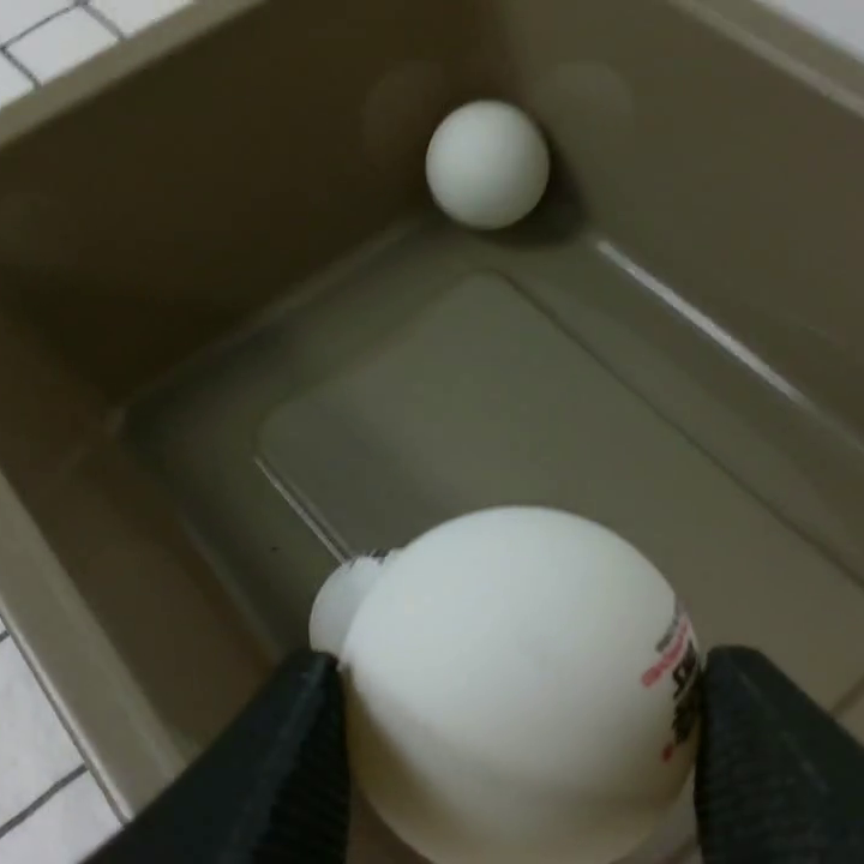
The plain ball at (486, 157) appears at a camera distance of 0.360 m.
